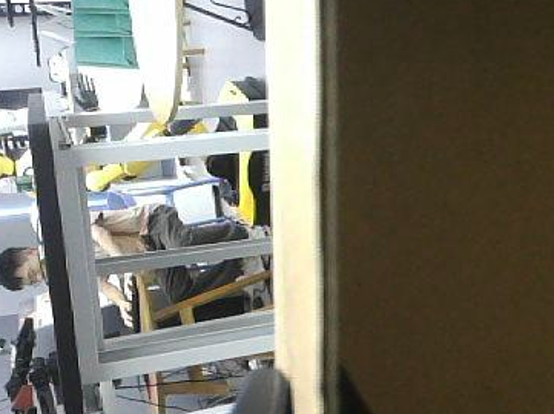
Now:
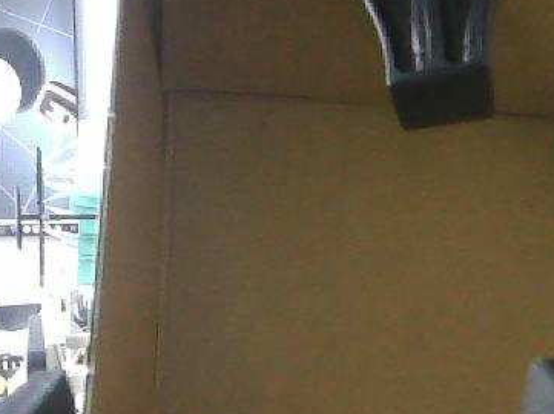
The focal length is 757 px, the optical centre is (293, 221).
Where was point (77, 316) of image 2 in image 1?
[79, 98]
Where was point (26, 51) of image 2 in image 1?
out of view
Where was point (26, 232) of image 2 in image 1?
[18, 11]
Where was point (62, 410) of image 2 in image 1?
on the gripper
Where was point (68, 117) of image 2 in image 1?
out of view
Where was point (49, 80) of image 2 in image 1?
out of view
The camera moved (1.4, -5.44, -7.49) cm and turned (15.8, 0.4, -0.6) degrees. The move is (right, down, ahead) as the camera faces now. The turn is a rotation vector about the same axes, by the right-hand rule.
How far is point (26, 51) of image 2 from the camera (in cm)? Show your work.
In image 1: out of view, so can't triangulate
Depth ≈ 505.7 cm
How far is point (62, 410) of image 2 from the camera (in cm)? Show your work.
In image 1: it moves with the camera, so can't triangulate
Depth ≈ 11.1 cm
